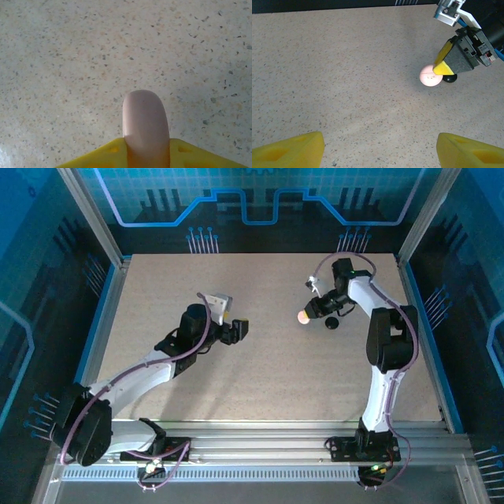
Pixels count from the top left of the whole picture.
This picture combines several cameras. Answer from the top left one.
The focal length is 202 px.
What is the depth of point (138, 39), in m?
0.169
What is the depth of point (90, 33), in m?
0.190
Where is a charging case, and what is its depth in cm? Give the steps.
Pixel: (145, 134)
Opposite edges: (126, 142), (170, 137)
Size in pixels = sqrt((170 - 126)**2 + (142 - 137)**2) = 44 px
Actual size ~ 1.9 cm
Distance = focal length * actual size / size in pixels = 202 * 1.9 / 44 = 8.7 cm
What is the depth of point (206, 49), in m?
0.147
